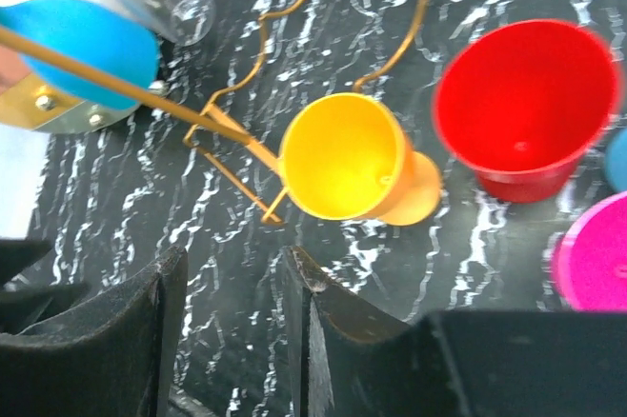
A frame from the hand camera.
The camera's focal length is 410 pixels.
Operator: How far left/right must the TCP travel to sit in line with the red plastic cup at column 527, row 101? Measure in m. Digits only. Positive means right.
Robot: 0.195
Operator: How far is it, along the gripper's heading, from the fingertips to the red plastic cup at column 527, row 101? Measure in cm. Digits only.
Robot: 14.7
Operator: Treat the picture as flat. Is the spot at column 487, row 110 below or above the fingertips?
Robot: above
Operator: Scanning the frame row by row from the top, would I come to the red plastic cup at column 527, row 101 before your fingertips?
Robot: yes
